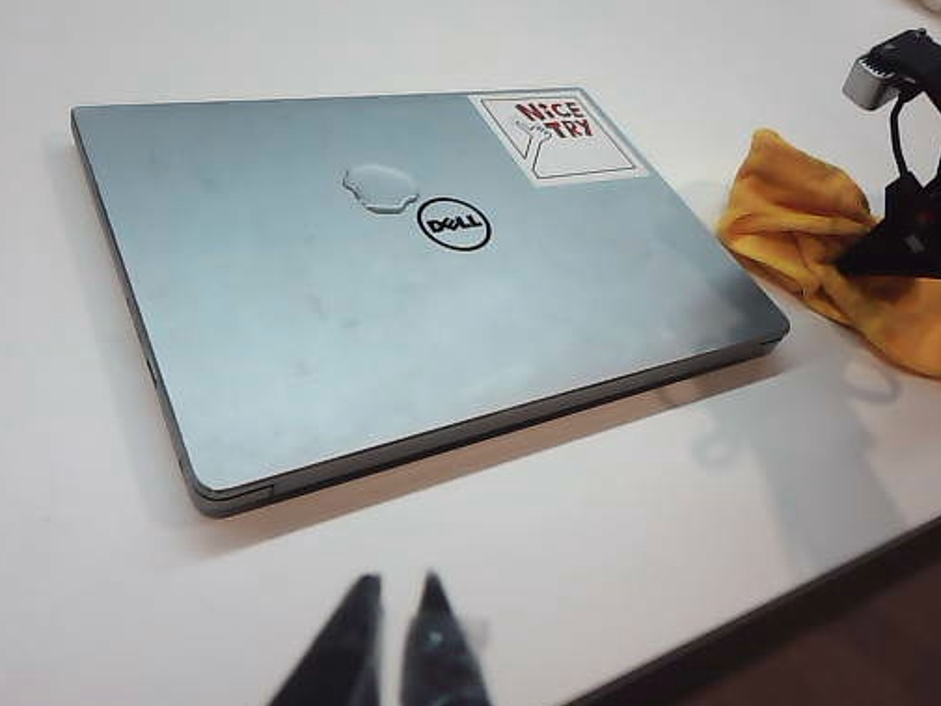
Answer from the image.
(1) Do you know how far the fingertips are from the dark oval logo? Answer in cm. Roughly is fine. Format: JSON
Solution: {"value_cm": 35}
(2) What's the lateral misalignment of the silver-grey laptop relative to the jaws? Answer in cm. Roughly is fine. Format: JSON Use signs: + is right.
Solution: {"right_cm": -4}
